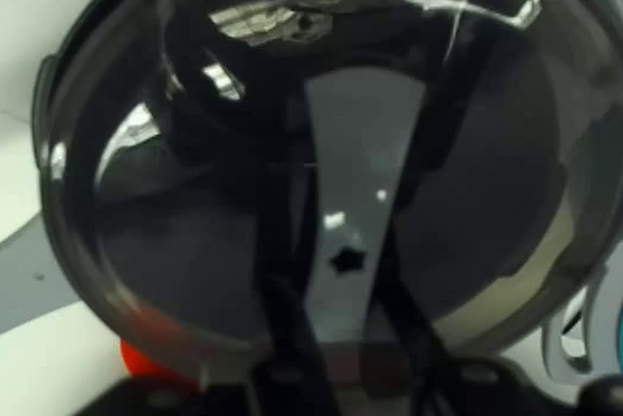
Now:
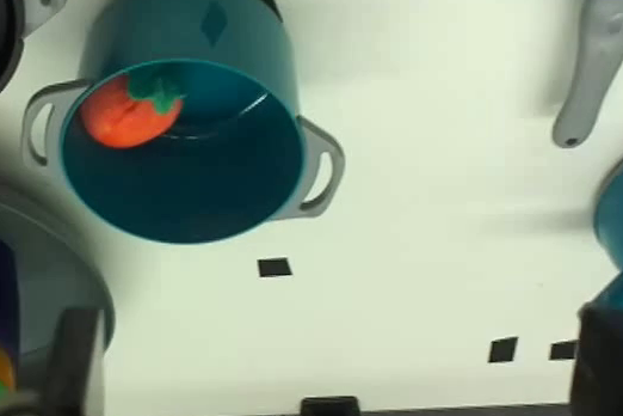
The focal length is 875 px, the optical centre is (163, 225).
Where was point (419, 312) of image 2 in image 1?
out of view
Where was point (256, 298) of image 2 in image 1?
out of view
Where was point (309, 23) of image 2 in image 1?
out of view
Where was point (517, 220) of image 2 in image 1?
out of view
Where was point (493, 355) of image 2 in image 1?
out of view
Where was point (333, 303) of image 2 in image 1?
out of view
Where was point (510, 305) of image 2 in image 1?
out of view
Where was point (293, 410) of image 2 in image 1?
out of view
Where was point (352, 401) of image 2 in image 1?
out of view
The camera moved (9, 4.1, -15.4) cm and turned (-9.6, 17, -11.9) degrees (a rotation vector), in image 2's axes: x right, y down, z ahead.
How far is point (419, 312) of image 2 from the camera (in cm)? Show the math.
In image 1: out of view, so can't triangulate
Depth by eye ~ 61.6 cm
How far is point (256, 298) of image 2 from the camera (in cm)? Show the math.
In image 1: out of view, so can't triangulate
Depth by eye ~ 61.0 cm
